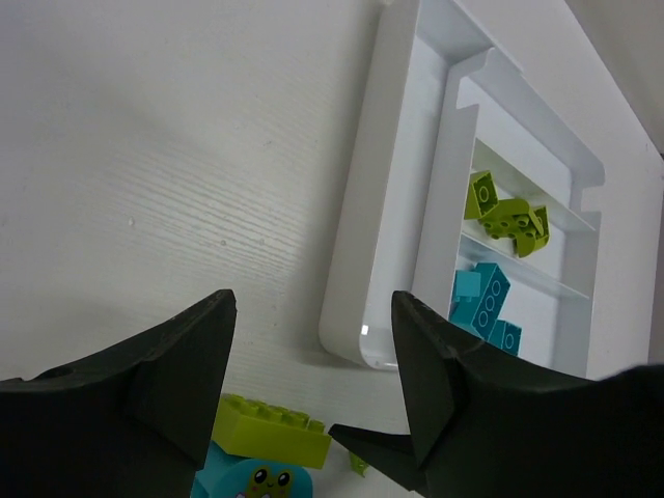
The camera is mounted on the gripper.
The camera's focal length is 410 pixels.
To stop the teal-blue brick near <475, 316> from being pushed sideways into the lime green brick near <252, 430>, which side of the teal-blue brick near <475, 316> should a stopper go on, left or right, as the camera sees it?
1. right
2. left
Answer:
2
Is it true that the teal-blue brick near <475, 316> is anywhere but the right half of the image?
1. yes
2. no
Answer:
2
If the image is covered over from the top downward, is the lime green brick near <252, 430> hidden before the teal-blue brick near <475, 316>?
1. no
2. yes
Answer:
1
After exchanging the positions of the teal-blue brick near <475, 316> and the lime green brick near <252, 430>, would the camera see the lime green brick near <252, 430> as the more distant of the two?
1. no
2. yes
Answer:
2
